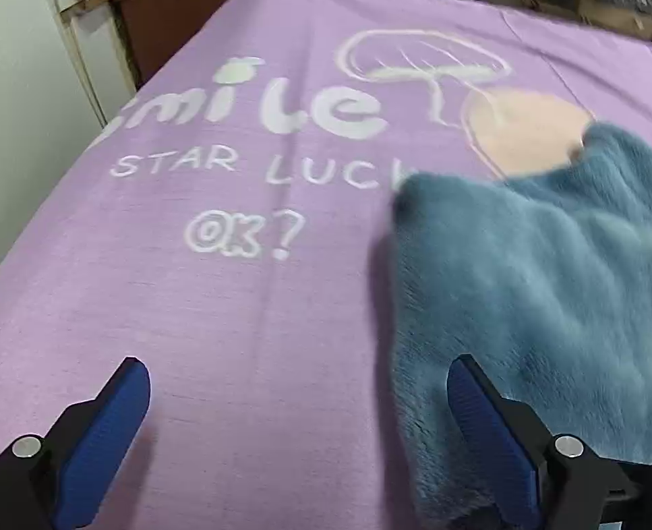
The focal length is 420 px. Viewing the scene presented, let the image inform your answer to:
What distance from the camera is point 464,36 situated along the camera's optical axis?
1.182 feet

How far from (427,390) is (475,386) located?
0.03 m

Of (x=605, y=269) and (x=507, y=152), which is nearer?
(x=605, y=269)

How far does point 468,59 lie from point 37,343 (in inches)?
15.35

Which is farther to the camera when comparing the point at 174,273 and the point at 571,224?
the point at 174,273

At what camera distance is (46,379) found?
0.15 metres

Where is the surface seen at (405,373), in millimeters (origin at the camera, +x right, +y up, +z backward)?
(27, -37, -137)

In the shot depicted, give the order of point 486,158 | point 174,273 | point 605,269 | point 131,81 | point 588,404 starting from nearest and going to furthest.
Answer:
point 588,404
point 605,269
point 174,273
point 486,158
point 131,81

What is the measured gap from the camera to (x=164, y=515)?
123 millimetres

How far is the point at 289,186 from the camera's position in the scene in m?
0.22

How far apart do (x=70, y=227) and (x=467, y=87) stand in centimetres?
30.0

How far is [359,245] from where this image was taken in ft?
0.65

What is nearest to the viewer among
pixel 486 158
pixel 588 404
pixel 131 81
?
pixel 588 404

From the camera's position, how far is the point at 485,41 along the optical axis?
1.167ft

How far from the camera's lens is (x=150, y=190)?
221mm

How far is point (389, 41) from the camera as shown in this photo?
1.139ft

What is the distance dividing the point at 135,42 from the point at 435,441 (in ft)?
4.48

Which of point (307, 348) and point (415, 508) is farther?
point (307, 348)

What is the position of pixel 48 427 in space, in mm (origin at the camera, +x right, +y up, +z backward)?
(-116, -71, -136)

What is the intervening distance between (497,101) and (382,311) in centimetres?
20.9

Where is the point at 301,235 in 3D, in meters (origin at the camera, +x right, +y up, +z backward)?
(-0.012, 0.014, -0.201)

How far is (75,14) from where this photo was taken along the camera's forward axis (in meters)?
0.84
